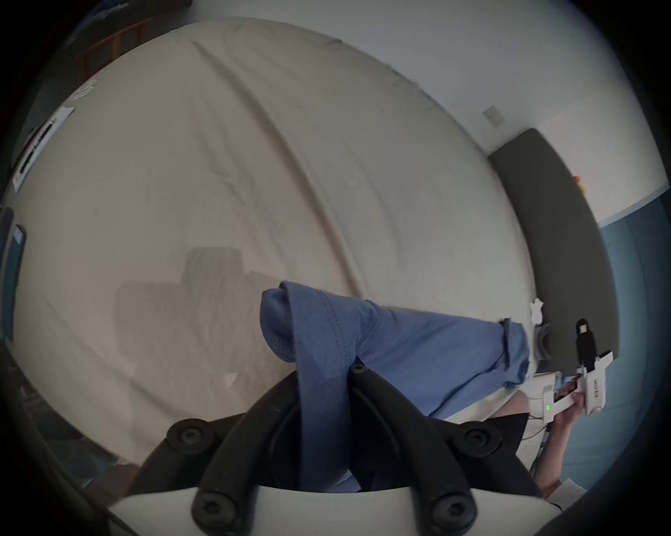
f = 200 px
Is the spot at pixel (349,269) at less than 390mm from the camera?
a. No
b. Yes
b

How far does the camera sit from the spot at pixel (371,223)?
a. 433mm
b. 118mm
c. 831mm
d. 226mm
d

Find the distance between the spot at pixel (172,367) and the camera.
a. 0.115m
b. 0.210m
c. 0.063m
a

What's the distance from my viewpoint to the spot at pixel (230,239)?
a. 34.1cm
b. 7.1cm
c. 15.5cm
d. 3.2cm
c

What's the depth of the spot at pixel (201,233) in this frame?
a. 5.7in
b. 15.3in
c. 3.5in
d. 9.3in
a

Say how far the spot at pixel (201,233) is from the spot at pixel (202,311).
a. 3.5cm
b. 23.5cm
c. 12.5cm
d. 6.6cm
d

